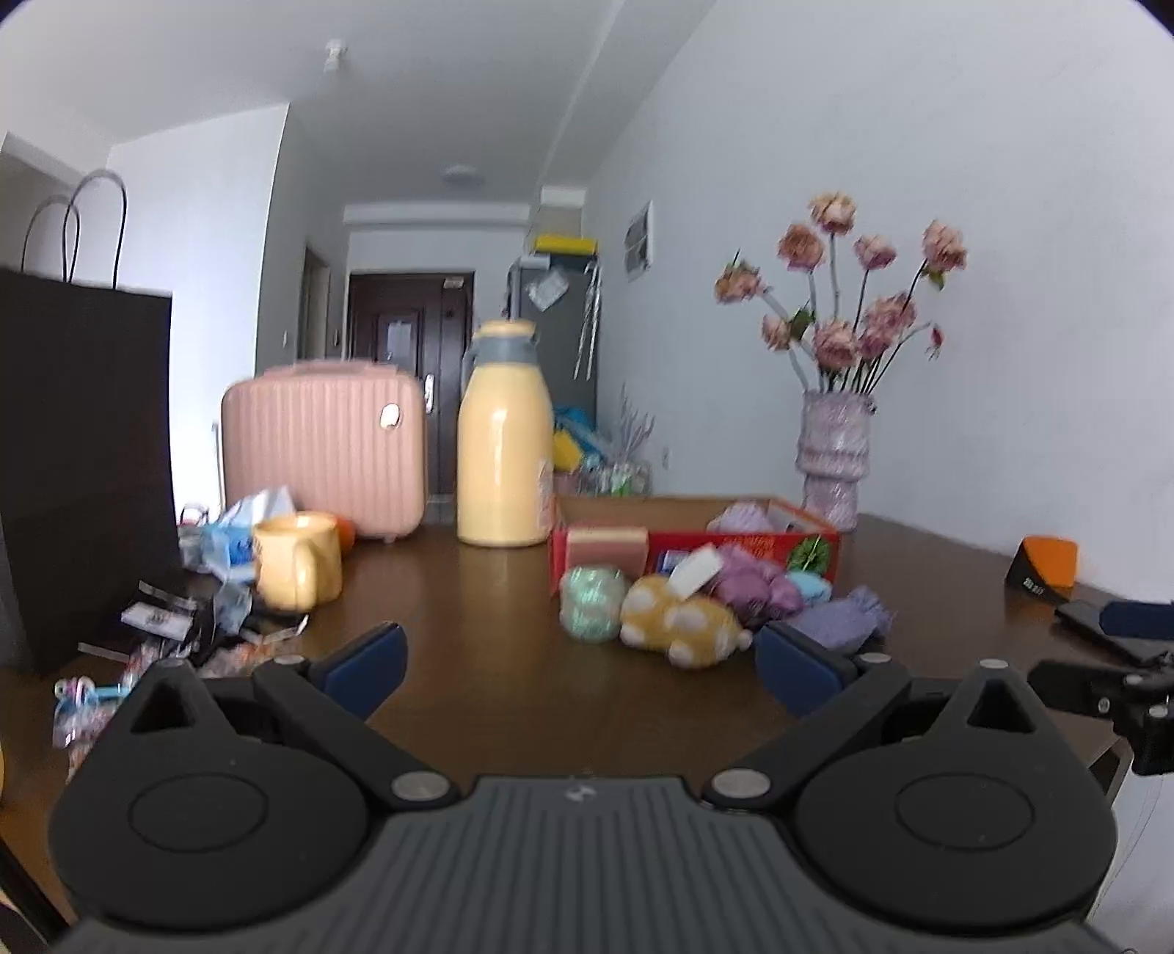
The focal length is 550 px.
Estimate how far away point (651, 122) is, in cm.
228.5
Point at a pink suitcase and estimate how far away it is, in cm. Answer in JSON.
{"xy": [336, 432], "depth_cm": 69.4}
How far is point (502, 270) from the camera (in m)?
4.801
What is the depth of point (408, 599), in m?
0.540
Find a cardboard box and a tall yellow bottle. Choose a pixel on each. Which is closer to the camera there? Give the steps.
Cardboard box: pixel (629, 531), depth ≈ 48.8 cm
Tall yellow bottle: pixel (507, 419), depth ≈ 74.2 cm
Comparison: 48.8 < 74.2
Closer to the camera: cardboard box
